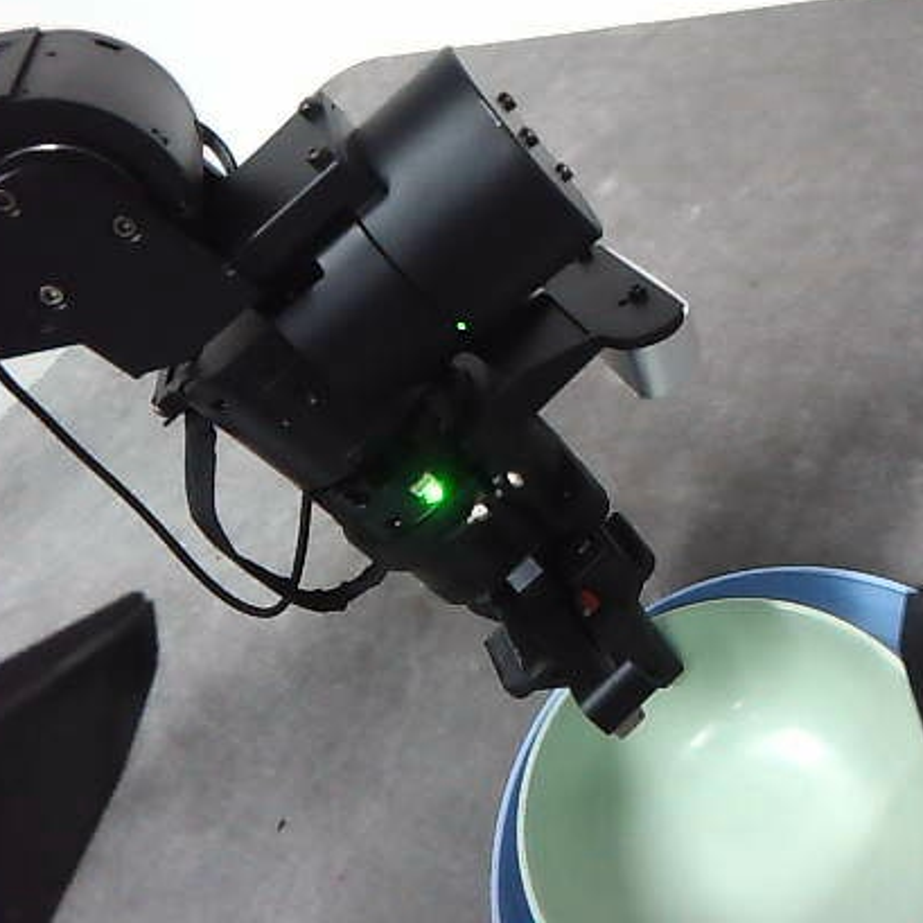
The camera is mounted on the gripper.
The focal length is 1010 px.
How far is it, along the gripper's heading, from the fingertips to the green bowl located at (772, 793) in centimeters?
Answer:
16.5 centimeters
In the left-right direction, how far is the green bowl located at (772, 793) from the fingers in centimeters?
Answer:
8.2 centimeters to the right
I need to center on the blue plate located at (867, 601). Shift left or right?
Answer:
Right
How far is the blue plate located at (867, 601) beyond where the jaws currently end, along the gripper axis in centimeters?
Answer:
21.7 centimeters
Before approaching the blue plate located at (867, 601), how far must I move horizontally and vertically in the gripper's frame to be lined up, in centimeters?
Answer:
12.5 centimeters to the right, 14.1 centimeters down
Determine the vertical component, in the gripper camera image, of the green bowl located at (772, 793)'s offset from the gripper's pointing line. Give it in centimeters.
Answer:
18.2 centimeters down
